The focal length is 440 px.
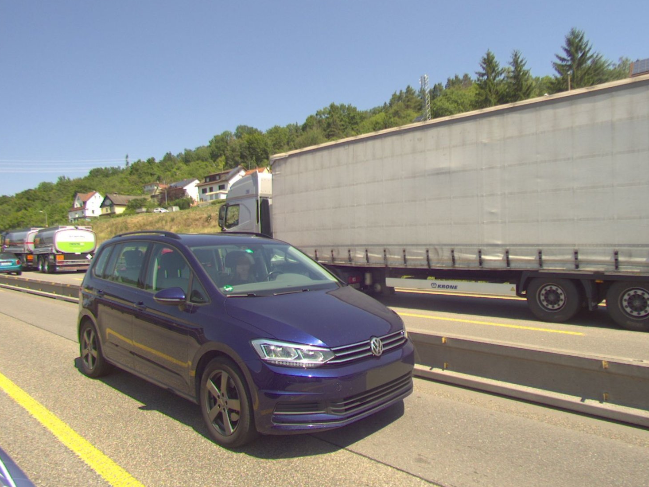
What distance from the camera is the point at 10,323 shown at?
30.9ft

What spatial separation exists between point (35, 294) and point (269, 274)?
43.5 ft

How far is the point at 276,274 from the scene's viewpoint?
17.4 ft

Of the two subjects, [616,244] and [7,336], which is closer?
[616,244]

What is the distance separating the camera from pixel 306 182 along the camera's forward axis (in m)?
12.0

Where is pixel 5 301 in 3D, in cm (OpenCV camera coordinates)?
(-954, 169, 1380)

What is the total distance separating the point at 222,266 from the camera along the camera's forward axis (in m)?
6.17

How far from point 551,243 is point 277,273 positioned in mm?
5086

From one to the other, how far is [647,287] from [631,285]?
22cm

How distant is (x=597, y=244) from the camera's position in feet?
23.4

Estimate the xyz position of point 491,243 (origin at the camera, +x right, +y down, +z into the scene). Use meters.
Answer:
(3.25, 0.00, 8.41)

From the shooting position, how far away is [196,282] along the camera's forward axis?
580 centimetres

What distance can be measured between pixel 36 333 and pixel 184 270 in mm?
4089

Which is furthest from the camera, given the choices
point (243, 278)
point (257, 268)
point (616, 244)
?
point (616, 244)

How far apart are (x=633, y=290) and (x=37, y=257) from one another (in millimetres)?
35299

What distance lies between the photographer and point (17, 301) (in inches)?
537

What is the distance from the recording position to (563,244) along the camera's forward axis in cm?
750

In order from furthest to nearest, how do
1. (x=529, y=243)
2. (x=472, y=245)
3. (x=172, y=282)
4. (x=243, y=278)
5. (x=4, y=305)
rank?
(x=4, y=305)
(x=472, y=245)
(x=529, y=243)
(x=243, y=278)
(x=172, y=282)

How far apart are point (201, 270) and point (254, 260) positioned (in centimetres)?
90

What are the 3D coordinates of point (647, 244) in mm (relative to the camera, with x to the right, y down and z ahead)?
(5061, 21, 6652)

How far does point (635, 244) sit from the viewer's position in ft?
22.2

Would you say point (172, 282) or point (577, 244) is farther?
point (577, 244)

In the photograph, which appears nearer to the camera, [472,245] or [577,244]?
[577,244]
